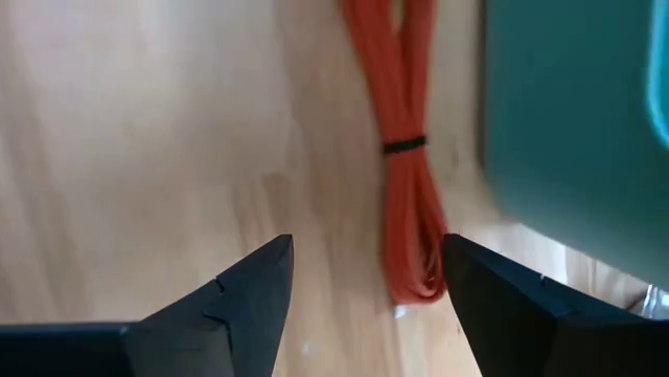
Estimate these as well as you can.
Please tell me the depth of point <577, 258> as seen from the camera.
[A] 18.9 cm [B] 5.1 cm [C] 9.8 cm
A
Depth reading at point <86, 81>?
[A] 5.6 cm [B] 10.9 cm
B
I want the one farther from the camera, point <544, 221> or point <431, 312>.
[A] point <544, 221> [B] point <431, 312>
B
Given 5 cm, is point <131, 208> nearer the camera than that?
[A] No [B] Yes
A
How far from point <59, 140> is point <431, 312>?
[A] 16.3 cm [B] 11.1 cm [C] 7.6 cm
A
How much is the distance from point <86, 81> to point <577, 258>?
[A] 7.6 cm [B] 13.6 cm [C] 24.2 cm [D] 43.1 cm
C
